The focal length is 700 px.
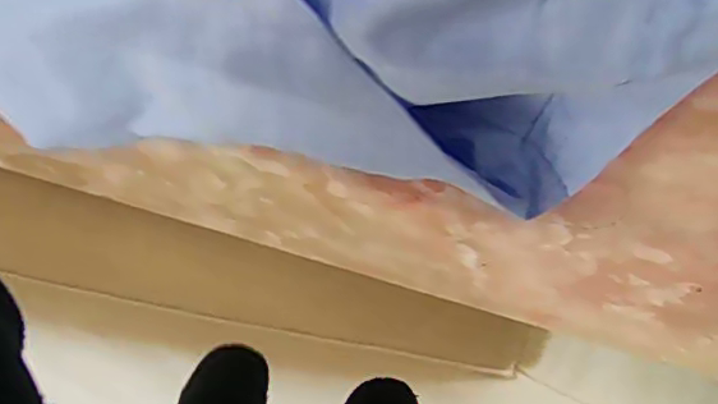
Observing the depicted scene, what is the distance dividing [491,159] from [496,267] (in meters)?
0.108

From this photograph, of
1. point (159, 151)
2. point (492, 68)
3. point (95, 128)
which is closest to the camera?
point (492, 68)

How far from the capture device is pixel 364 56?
17.7cm

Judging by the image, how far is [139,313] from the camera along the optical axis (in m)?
0.369

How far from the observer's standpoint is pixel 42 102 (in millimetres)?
244

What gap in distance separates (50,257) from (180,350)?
11.0 centimetres

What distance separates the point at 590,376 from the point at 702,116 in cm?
17.8

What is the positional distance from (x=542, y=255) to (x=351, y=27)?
14.5cm

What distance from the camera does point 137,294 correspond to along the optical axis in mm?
378

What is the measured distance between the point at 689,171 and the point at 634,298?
0.274 feet

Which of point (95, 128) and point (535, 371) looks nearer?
point (95, 128)

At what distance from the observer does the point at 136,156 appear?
0.329m

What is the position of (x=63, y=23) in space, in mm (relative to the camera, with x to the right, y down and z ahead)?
(-97, -59, 223)

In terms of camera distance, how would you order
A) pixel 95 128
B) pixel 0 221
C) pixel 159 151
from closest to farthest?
1. pixel 95 128
2. pixel 159 151
3. pixel 0 221

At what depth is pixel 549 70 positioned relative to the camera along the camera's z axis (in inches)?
6.82

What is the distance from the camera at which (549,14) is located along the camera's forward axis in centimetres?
16.5

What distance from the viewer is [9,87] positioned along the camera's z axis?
24.0cm

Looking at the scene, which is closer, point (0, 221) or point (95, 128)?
point (95, 128)

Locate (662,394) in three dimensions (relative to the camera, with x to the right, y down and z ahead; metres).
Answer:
(0.135, 0.088, 0.333)

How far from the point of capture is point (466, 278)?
32.2 cm

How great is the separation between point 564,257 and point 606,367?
0.307ft

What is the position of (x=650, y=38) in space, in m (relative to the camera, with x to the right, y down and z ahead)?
(0.060, -0.034, 0.163)
